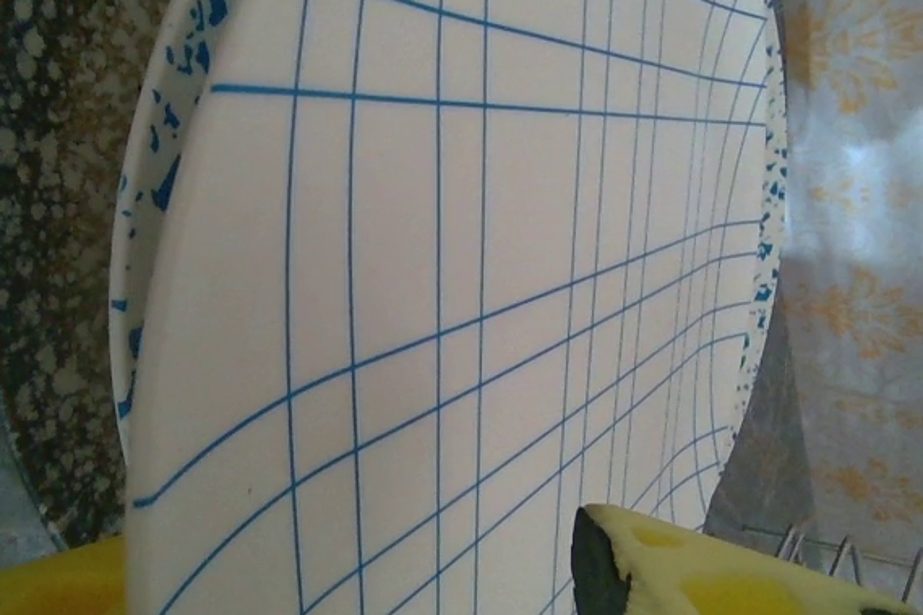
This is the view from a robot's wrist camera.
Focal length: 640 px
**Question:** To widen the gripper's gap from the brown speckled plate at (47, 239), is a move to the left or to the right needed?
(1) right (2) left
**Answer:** (1)

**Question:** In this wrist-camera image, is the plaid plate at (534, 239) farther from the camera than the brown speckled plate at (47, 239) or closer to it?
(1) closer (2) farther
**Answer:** (2)

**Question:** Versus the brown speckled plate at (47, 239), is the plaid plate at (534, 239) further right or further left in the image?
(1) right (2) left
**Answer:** (1)

